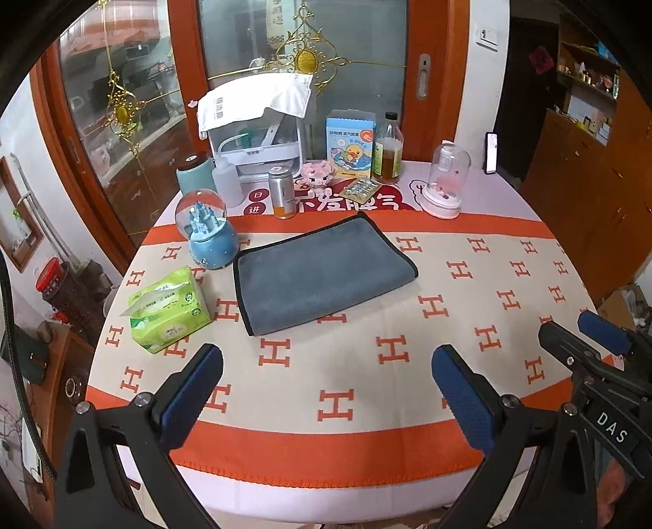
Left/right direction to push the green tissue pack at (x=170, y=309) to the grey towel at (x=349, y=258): right.
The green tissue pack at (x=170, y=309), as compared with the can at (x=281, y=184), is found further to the left in the image.
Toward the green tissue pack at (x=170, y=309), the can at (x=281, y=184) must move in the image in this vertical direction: down.
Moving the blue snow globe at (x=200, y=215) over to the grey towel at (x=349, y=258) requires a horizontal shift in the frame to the right.
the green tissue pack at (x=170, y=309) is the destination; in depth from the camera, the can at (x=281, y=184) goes closer
